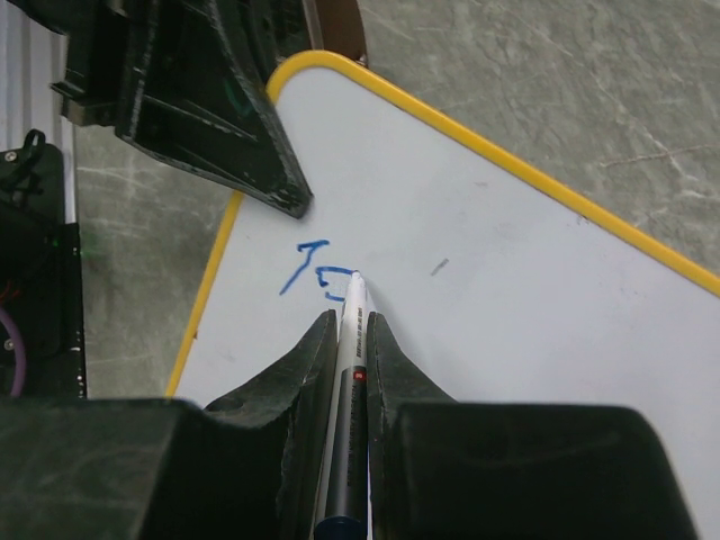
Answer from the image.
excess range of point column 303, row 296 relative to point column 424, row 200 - 4.1 cm.
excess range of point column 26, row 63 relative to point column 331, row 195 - 23.8 cm.
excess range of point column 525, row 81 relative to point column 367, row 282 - 20.7 cm.
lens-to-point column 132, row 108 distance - 18.4 cm.
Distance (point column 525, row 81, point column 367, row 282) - 32.0 cm.
